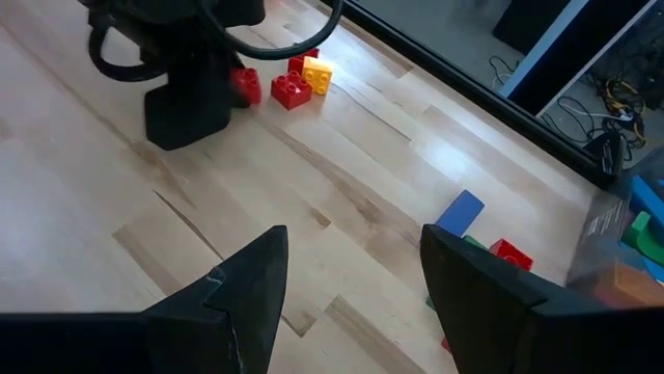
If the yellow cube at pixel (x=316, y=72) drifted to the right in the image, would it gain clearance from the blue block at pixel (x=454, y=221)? no
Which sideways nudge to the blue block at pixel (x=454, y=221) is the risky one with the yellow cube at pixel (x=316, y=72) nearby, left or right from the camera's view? left
